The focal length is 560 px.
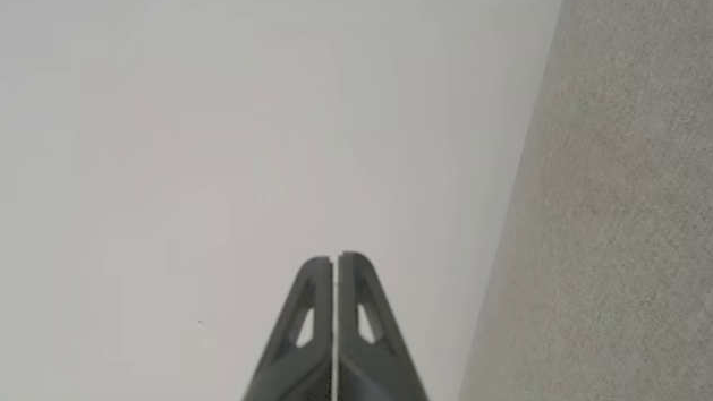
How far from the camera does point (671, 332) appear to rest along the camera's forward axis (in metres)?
0.228

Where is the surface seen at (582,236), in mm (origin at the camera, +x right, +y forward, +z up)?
(120, 307, -19)

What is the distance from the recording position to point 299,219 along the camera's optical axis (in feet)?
1.867

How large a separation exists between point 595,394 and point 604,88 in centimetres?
15.2

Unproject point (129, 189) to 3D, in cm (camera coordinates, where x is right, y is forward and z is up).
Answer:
(-22.4, 53.8, 1.1)

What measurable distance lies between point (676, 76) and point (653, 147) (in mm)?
31

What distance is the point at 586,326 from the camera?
296 millimetres

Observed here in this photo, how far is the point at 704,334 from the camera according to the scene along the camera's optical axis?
209 mm

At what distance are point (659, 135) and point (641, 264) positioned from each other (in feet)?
0.183

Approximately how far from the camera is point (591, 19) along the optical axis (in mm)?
310

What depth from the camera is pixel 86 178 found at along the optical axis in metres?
0.528

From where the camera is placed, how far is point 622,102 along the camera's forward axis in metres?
0.269

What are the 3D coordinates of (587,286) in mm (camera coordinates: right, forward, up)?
(118, 297, -44)

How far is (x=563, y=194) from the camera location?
1.088 feet

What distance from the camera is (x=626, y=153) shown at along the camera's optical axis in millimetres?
265

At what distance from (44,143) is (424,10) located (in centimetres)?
37.4
